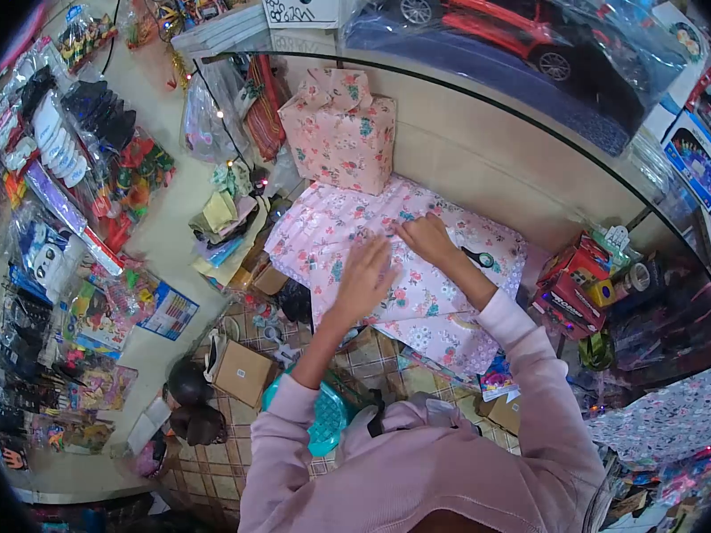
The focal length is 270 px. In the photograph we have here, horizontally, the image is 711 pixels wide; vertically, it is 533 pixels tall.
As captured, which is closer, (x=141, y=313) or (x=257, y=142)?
(x=257, y=142)

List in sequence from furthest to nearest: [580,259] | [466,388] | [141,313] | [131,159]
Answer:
[466,388]
[141,313]
[131,159]
[580,259]

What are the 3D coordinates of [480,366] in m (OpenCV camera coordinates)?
(0.238, 0.193, 0.461)

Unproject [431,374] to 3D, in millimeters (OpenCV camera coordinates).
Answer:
(397, 572, 1328)

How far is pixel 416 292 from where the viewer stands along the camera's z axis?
1.567 feet

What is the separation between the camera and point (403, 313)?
1.593 ft

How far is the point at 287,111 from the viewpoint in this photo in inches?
17.91

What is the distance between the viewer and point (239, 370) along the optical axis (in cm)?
120.4

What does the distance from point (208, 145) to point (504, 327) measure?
0.822m

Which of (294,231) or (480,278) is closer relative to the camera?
(480,278)

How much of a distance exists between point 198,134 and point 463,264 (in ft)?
2.461

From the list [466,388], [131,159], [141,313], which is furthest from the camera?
[466,388]

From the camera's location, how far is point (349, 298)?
0.413 meters

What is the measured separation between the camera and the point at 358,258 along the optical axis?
0.457m

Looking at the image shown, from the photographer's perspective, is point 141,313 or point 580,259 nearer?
point 580,259

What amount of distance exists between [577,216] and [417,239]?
1.066 feet

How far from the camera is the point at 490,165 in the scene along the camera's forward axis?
456 mm

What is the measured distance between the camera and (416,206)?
580 millimetres

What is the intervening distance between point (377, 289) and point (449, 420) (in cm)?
26.9

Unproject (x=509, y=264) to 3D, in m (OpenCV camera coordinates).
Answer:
(0.326, -0.003, 0.514)

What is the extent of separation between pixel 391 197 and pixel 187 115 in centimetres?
62.1

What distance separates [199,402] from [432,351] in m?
1.289

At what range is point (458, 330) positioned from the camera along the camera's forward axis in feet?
1.559
